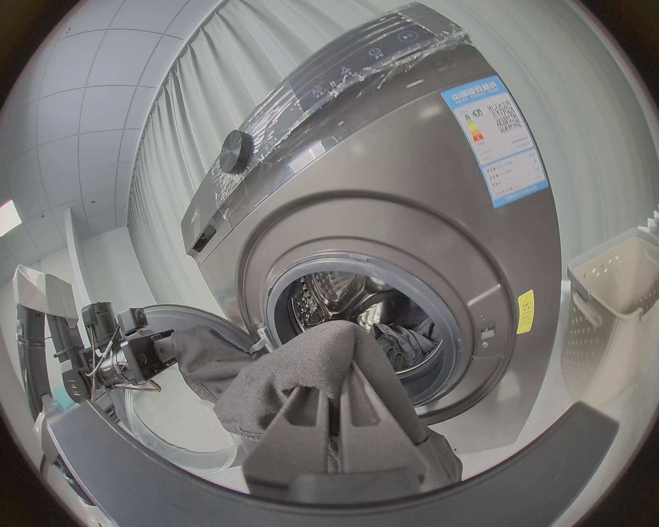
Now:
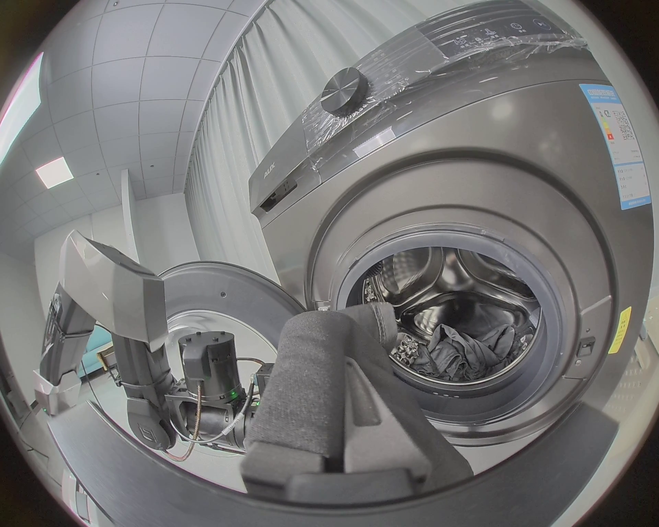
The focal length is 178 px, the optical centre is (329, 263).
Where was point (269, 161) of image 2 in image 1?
[193, 208]
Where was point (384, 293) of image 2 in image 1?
[326, 302]
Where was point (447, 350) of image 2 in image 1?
[382, 344]
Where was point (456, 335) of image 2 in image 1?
[389, 330]
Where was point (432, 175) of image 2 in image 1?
[307, 216]
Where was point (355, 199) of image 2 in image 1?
[259, 240]
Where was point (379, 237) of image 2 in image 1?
[282, 268]
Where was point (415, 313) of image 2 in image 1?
[358, 314]
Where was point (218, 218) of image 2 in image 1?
[164, 251]
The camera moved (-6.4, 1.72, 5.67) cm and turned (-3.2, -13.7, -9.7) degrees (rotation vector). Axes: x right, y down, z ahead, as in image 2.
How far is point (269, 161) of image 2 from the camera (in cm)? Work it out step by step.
Match in image 1: (193, 208)
Lens distortion: too large to triangulate
Depth by eye ≈ 28.9 cm
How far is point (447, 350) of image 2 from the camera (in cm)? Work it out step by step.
Match in image 1: (382, 344)
Lens distortion: too large to triangulate
Depth by eye ≈ 31.7 cm
